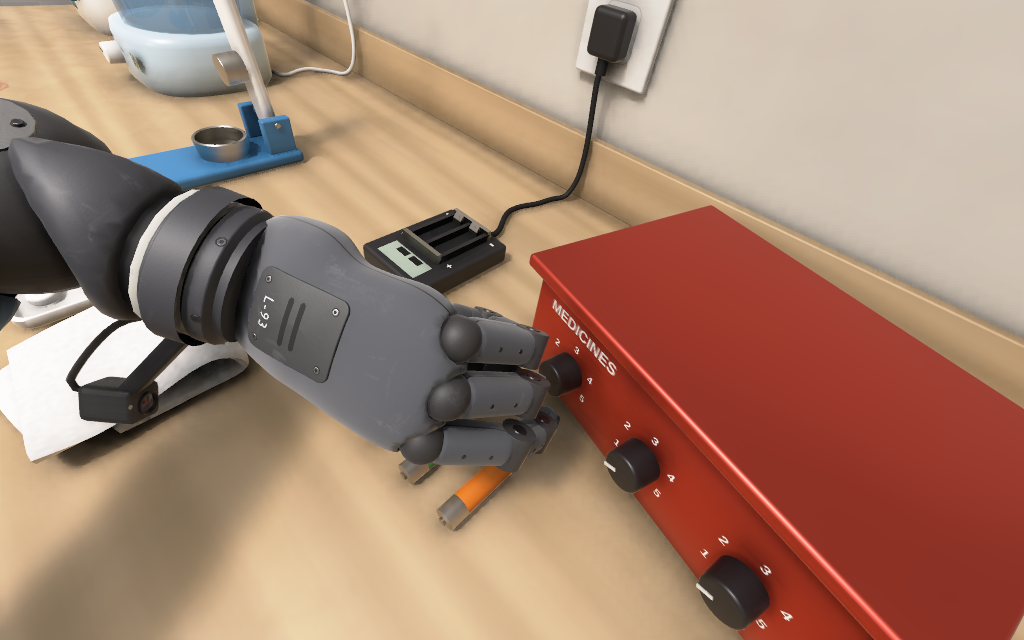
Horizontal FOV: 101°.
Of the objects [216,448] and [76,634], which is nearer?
[76,634]

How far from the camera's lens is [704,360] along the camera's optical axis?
8.33 inches

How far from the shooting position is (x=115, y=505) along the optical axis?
223mm

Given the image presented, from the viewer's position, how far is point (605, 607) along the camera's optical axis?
0.218 metres

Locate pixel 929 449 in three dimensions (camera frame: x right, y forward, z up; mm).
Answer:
(188, 190, -58)

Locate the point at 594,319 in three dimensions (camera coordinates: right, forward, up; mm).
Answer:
(44, 223, 0)

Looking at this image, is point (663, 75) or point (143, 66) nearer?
point (663, 75)

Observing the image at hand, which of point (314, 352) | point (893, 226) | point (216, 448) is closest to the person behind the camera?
point (314, 352)

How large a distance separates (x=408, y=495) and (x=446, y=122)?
1.782 feet

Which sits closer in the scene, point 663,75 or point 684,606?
point 684,606

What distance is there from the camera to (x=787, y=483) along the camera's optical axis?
0.170 meters

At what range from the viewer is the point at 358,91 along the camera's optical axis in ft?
2.185

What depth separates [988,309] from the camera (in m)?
0.318

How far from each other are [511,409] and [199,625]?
17.5 cm

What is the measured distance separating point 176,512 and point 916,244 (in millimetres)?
530

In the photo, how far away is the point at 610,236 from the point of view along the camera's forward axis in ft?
0.920

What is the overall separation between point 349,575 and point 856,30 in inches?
18.73

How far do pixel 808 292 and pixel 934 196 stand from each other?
0.501 ft

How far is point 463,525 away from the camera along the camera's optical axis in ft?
0.779

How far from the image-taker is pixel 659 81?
40.5cm

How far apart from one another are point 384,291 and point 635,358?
0.402 feet

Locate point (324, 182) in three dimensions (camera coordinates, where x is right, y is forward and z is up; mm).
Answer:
(-208, 468, 153)

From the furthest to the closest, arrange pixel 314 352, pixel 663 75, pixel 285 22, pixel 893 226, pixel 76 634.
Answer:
pixel 285 22, pixel 663 75, pixel 893 226, pixel 76 634, pixel 314 352
